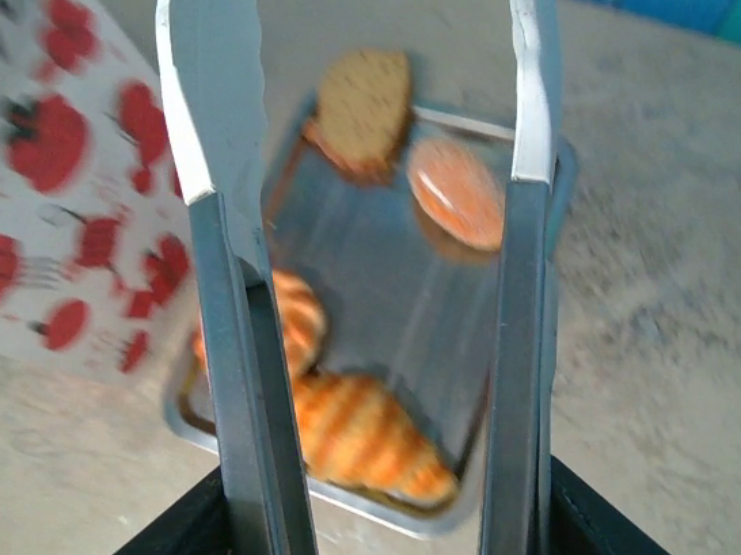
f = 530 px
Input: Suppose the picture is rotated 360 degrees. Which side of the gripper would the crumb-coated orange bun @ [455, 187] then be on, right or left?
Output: Right
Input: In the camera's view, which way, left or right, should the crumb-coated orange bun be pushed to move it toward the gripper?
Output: Left
